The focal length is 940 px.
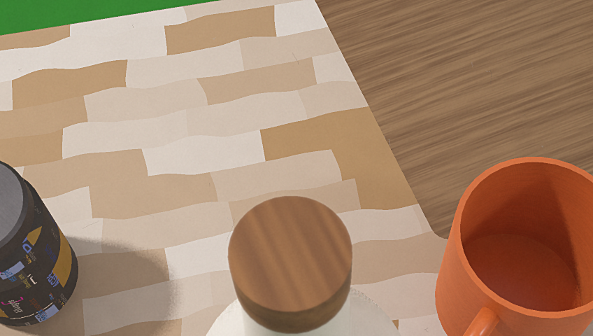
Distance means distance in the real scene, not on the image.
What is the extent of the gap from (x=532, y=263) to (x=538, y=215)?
35 millimetres

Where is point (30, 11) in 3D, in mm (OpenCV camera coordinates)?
(-480, -282, 1701)

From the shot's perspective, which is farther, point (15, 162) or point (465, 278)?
point (15, 162)

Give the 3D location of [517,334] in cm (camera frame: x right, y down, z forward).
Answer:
(10.7, 8.1, 45.8)

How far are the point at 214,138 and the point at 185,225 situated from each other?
0.201 ft

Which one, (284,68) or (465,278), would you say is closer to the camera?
(465,278)

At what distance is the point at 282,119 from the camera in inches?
23.35

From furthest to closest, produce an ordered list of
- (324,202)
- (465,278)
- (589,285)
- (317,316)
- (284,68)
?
(284,68) > (324,202) > (589,285) > (465,278) > (317,316)

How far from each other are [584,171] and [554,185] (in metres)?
0.023

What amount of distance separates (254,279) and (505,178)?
0.283 metres

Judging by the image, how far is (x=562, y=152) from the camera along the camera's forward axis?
0.575 metres

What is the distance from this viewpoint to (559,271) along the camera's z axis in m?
0.536

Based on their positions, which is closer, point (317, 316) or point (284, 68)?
point (317, 316)

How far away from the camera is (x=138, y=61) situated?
617 mm

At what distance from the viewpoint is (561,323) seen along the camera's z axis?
43.9 centimetres

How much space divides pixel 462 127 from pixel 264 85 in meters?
0.128

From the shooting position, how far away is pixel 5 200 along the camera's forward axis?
18.11 inches

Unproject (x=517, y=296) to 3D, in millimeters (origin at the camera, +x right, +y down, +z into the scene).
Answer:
(124, 72, 530)

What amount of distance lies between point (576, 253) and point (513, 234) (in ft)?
0.134

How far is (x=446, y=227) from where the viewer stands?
0.555 m

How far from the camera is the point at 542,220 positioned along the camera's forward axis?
1.714 feet

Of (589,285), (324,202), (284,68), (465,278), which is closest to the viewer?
(465,278)

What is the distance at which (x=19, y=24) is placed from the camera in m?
1.689
